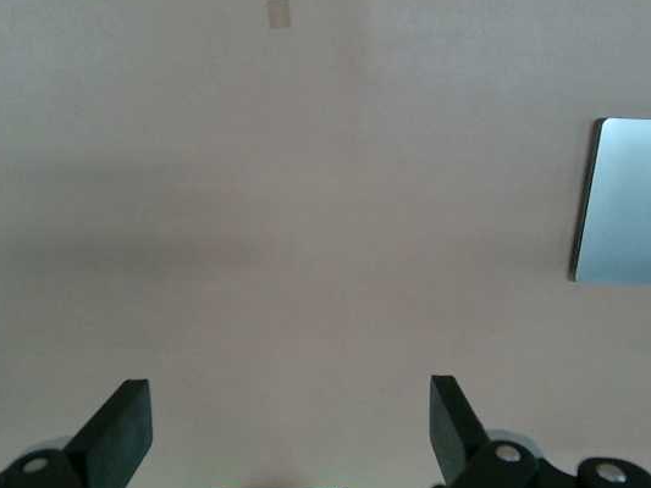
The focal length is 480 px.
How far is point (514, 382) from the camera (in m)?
0.64
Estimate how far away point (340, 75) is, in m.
0.53
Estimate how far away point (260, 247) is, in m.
0.58
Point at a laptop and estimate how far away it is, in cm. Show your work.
Location: (643, 232)
Endpoints: (640, 120), (640, 283)
Size in the image = 283 - 120 = 163 px
Actual size ≈ 21.3 cm
Distance from the camera = focal length × actual size / size in the image = 480 × 21.3 / 163 = 62.7 cm
